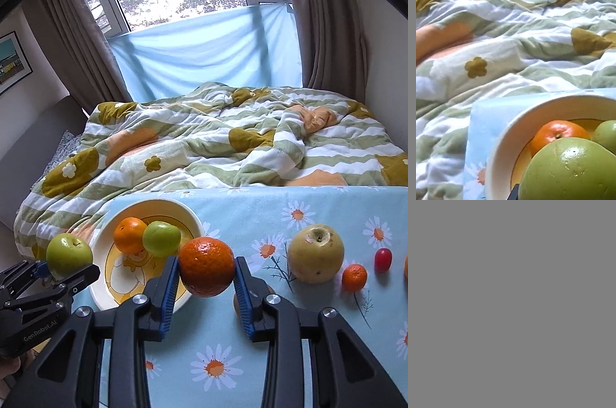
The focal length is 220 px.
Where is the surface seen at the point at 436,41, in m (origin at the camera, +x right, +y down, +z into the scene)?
(-0.273, -0.199, 0.691)

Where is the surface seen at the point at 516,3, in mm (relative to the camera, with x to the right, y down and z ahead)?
(-17, -383, 824)

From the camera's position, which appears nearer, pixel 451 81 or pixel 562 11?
pixel 451 81

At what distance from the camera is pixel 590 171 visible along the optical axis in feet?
0.262

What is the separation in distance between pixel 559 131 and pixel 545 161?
112 mm

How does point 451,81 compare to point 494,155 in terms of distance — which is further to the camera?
point 451,81

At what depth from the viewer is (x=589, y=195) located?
0.074m

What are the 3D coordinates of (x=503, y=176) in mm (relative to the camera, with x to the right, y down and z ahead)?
(-14, 73, 207)

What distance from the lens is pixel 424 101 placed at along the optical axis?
59.3 centimetres

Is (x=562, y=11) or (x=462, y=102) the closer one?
(x=462, y=102)

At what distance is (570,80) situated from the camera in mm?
558

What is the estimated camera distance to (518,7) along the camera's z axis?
0.816 metres

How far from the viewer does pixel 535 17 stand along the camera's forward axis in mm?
776

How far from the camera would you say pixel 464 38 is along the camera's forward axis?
74.8 centimetres

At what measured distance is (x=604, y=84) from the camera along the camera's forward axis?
0.483 metres

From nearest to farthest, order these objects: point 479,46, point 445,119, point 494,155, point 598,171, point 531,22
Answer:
point 598,171 → point 494,155 → point 445,119 → point 479,46 → point 531,22

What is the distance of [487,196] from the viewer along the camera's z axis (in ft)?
0.588

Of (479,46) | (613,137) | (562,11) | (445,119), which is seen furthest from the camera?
(562,11)

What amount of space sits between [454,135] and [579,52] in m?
0.431

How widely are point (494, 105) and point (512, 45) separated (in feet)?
1.255

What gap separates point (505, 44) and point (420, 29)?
1.038 ft

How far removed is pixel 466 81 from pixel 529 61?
0.620 ft

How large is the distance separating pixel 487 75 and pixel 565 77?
219 millimetres
